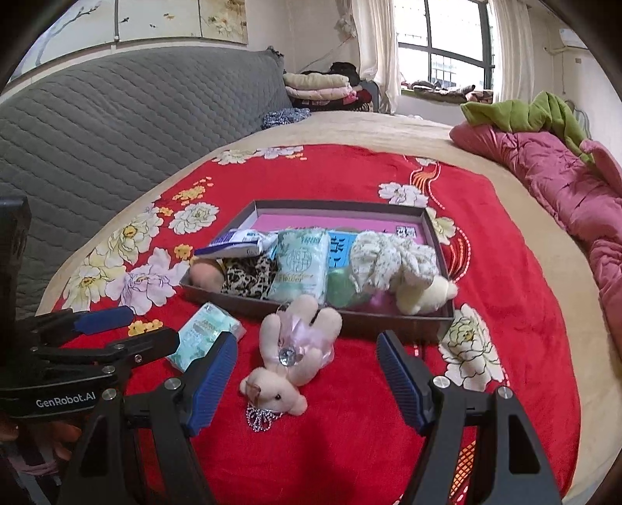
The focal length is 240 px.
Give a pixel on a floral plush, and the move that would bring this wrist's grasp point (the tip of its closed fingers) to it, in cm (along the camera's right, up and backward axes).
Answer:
(389, 260), offset (6.6, 4.6, -6.1)

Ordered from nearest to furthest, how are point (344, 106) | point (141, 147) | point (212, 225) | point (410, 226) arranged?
point (410, 226) < point (212, 225) < point (141, 147) < point (344, 106)

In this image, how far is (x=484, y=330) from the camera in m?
0.197

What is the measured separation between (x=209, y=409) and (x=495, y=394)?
0.362 ft

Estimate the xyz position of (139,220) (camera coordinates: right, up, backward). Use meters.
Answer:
(-0.375, 0.113, -0.423)

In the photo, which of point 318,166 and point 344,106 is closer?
point 318,166

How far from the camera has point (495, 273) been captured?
0.264 meters

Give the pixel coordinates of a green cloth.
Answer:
[525, 113]

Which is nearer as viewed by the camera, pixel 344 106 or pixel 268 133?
pixel 268 133

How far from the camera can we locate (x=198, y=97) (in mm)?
720

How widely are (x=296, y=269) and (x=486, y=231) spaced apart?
351 millimetres

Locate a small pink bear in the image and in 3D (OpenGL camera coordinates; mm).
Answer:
[292,350], at (-13, -62, -183)

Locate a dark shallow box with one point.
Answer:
(389, 324)

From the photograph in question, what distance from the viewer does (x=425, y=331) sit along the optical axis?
0.202m

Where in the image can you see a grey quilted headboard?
(117,128)

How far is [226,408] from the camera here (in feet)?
0.597

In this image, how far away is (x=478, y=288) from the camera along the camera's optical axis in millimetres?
255

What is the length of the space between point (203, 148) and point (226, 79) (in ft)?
1.488

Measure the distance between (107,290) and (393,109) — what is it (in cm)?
264.2

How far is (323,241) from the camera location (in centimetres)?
23.0

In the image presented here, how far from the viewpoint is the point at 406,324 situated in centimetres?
19.9

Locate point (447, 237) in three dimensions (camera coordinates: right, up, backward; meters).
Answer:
(0.218, 0.054, -0.327)
